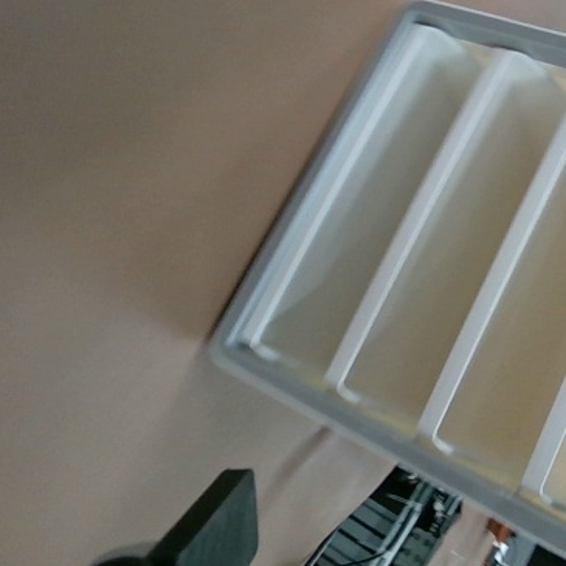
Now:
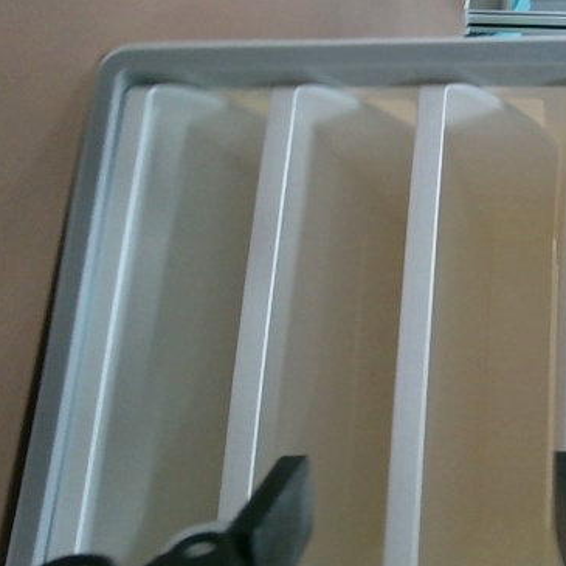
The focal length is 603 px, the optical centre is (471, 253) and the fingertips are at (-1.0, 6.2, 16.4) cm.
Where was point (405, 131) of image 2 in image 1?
out of view
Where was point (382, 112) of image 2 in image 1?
[557, 86]
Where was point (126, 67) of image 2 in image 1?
[415, 9]
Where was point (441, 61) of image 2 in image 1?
out of view
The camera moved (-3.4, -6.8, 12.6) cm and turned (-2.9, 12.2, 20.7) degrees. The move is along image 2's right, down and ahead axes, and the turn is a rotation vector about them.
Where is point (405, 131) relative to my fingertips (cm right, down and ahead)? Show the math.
In image 1: out of view, so can't triangulate
Estimated depth ≈ 29.5 cm
Right of the camera = (x - centre x) * depth / focal length = (405 - 471) * 29.5 / 603 = -3.2 cm
Down from the camera = (y - centre y) * depth / focal length = (131 - 253) * 29.5 / 603 = -6.0 cm
From the fingertips = (right, down, depth) - fingertips = (-3.2, -6.0, 29.5) - (-1.0, 6.2, 16.4) = (-2.2, -12.2, 13.1) cm
Between the fingers? no
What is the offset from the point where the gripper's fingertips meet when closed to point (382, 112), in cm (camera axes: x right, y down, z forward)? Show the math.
In image 1: (557, 86)
Lens distortion: small
With the camera's turn undone = (557, 86) rotated by (2.9, -12.2, -20.7) degrees = (360, 56)
Shift in y = 56 - 112 = -56 px
Pixels from centre = 56 - 253 = -197 px
Depth = (focal length * move down - pixels from centre * move ahead) / shift = (603 * (-6.8) - (-197) * 12.6) / (-56) = (-4100.4 - (-2482.2)) / (-56) = -1618.2 / (-56) = 28.9 cm
Right of the camera = (x - centre x) * depth / focal length = (382 - 471) * 28.9 / 603 = -4.3 cm
Down from the camera = (y - centre y) * depth / focal length = (112 - 253) * 28.9 / 603 = -6.8 cm
From the fingertips = (right, down, depth) - fingertips = (-4.3, -6.8, 28.9) - (-1.0, 6.2, 16.4) = (-3.3, -13.0, 12.5) cm
Between the fingers? no
